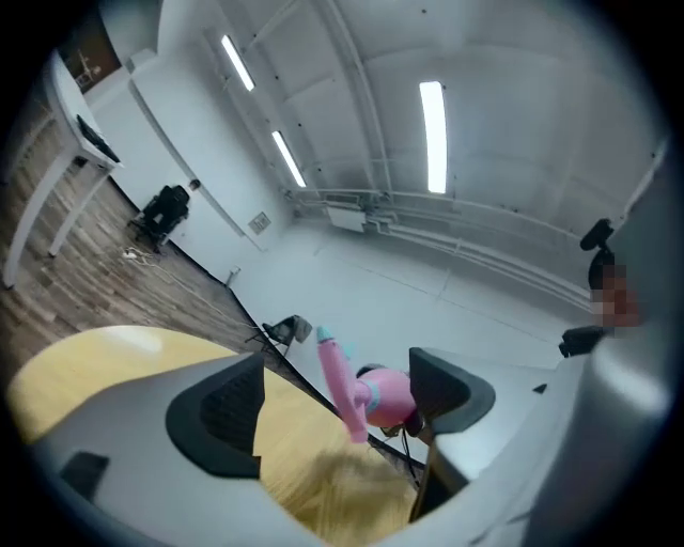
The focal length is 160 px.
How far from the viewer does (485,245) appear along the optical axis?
306.6cm

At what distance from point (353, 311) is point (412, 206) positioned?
10.077 feet

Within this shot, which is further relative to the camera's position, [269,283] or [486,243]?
[269,283]

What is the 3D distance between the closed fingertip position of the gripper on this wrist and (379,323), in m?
3.263

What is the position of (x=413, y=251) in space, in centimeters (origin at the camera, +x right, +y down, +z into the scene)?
(180.0, -54.5, 385.1)

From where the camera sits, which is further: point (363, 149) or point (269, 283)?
point (269, 283)

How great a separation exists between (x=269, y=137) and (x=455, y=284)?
663.6 centimetres

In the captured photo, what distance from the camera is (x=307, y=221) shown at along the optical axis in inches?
247.88

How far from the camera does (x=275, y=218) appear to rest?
599.1 cm

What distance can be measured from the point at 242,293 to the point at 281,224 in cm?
312.2

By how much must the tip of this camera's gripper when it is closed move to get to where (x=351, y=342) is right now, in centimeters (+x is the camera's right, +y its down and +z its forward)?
(18.3, 133.8, 297.6)

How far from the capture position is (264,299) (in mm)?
4482

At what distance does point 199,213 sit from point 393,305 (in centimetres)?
619.4

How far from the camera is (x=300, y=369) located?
9.587ft

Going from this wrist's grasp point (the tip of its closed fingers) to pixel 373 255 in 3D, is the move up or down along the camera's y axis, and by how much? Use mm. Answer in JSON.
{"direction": "up", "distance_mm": 509}

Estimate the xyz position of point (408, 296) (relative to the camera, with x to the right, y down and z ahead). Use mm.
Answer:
(1421, 494, 3249)

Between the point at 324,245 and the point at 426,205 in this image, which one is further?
the point at 324,245

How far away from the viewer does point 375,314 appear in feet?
10.697

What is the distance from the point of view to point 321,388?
262.1 centimetres

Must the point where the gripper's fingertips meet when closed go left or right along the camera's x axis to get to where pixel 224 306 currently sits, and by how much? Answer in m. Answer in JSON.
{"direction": "left", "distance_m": 3.030}

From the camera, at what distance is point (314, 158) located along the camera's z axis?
428.3 centimetres

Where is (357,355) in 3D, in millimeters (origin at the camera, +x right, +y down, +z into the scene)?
(306, 1579, 2896)

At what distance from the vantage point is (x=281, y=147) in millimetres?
3419

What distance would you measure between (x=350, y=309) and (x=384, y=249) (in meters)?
1.843

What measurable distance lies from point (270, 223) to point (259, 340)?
14.668ft
